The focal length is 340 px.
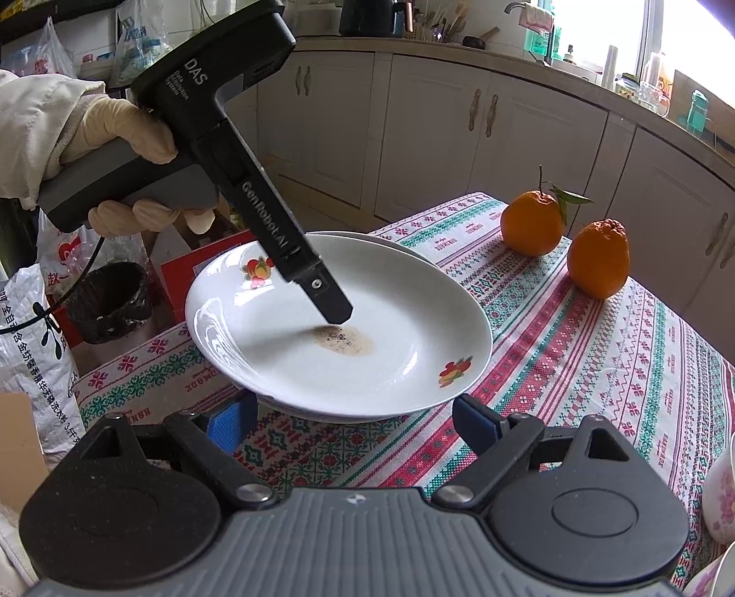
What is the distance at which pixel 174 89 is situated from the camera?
122 millimetres

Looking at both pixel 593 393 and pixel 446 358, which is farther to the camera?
pixel 593 393

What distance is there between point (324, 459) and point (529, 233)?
0.329 metres

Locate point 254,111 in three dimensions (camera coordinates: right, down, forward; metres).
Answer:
(-0.539, -1.083, 1.527)

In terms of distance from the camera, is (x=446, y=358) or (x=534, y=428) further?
(x=446, y=358)

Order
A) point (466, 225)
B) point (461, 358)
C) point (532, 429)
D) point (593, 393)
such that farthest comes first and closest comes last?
point (466, 225)
point (593, 393)
point (461, 358)
point (532, 429)

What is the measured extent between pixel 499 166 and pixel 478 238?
0.711 metres

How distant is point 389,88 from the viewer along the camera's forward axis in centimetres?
102.6

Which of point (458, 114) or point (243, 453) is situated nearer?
point (243, 453)

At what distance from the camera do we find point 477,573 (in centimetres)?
3.7

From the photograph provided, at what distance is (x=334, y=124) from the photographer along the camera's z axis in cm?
128.0

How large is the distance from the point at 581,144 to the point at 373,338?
3.091ft

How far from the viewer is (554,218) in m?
0.337

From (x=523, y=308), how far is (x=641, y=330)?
180mm

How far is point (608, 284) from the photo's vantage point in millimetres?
304

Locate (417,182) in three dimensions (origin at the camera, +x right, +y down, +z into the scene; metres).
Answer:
(0.225, -0.485, 1.171)

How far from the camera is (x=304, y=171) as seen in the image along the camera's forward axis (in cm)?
155.5

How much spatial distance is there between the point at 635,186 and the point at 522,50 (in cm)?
81.3

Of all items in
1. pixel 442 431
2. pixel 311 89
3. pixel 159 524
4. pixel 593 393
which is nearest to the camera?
pixel 159 524

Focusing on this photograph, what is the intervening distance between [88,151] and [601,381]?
0.426 meters

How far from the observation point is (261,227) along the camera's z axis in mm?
150

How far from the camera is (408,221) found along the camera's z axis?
40.7cm

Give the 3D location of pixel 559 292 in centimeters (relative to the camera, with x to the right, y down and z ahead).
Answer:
(22.6, -2.5, 33.2)
